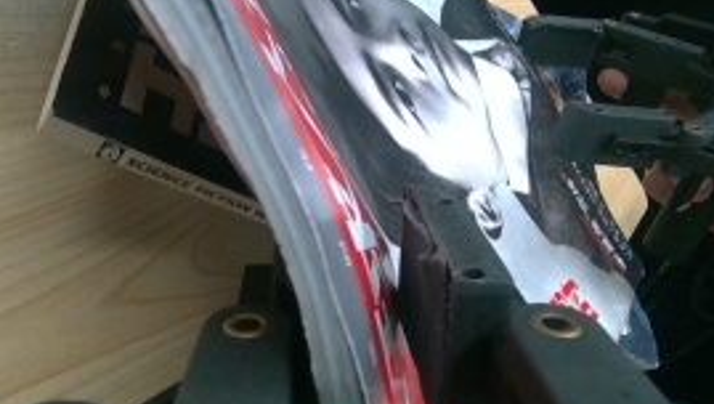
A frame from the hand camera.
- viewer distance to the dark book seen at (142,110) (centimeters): 11.9
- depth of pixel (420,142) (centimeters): 19.5
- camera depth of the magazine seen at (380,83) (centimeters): 19.0
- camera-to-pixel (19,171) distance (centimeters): 15.1
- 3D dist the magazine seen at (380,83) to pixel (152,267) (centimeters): 9.3
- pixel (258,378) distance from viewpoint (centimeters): 6.3
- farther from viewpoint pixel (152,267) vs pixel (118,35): pixel (152,267)
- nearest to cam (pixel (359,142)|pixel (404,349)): pixel (404,349)
